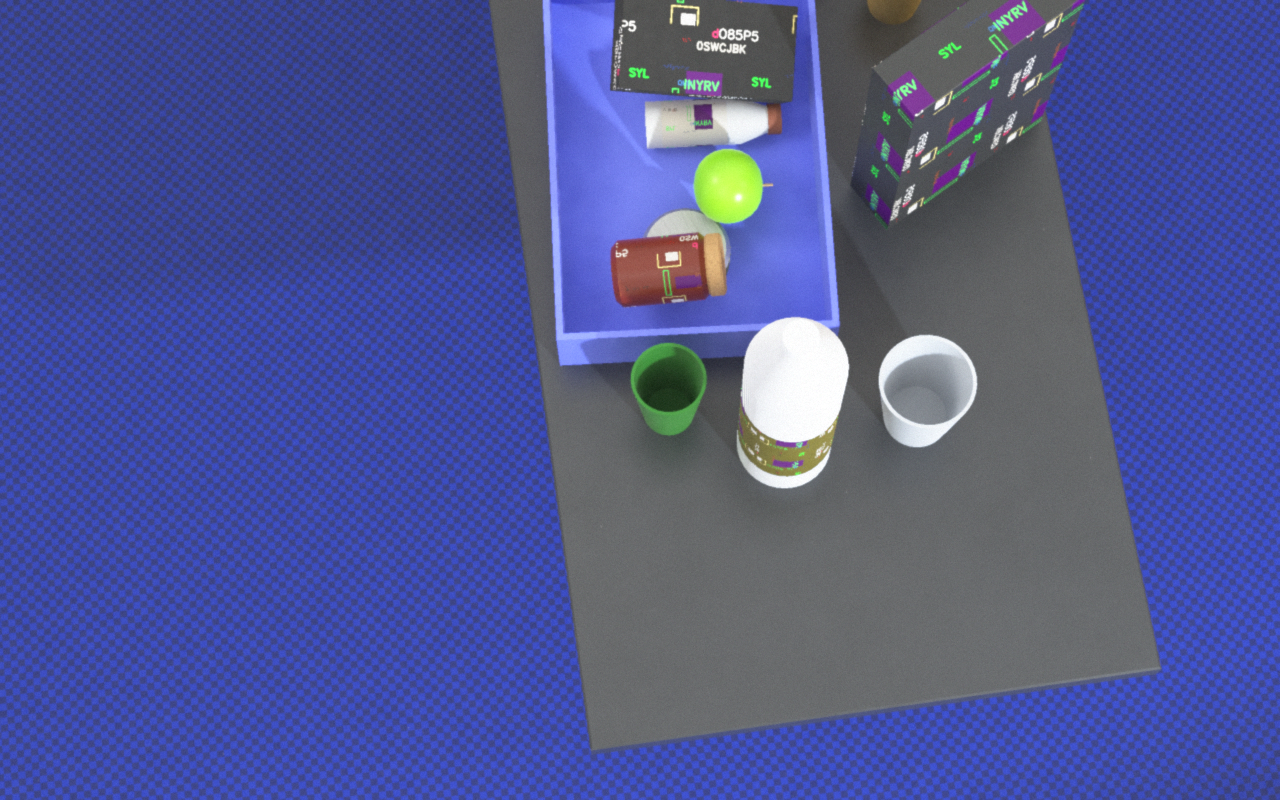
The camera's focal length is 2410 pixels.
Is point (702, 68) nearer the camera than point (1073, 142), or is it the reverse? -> point (702, 68)
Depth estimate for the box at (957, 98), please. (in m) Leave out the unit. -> 2.10
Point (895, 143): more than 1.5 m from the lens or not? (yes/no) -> Yes
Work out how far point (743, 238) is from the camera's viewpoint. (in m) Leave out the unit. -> 2.31
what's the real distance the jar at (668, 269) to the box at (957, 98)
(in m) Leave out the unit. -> 0.31
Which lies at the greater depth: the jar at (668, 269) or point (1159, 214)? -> point (1159, 214)
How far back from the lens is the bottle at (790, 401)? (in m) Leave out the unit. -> 2.01
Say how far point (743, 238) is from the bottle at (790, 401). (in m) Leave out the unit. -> 0.34
